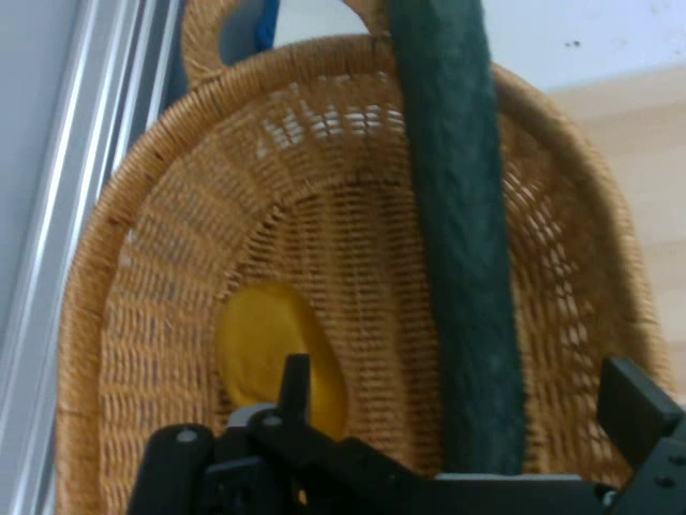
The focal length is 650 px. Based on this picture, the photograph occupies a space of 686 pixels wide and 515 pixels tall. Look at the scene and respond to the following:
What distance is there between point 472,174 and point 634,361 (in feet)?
0.31

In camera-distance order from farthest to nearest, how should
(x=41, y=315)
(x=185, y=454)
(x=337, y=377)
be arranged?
1. (x=41, y=315)
2. (x=337, y=377)
3. (x=185, y=454)

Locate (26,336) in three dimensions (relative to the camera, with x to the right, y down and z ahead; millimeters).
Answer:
(-211, 53, 436)

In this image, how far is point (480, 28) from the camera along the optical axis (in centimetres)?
25.8

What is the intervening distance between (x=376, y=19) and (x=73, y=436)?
0.24m

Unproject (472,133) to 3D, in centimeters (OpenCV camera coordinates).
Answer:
(5.0, -4.8, 25.5)

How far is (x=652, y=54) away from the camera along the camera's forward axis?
36.2 centimetres

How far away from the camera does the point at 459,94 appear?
0.26 m

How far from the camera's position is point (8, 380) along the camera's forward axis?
42.4cm

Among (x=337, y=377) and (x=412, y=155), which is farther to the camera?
(x=337, y=377)

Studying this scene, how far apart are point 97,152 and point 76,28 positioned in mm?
113

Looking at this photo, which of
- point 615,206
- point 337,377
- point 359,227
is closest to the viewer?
point 615,206

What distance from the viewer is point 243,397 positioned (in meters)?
0.30

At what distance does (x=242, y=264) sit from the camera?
14.70 inches

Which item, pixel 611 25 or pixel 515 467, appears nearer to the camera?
pixel 515 467

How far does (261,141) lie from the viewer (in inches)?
13.97

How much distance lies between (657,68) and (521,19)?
8.2 centimetres

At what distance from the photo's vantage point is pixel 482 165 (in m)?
0.26

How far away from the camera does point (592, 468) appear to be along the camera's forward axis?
0.938ft

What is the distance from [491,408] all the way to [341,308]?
0.11 meters

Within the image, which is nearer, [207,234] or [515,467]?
[515,467]

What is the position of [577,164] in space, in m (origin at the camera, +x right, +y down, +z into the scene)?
(0.096, -0.038, 0.268)

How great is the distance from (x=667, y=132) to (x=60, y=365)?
0.32 m
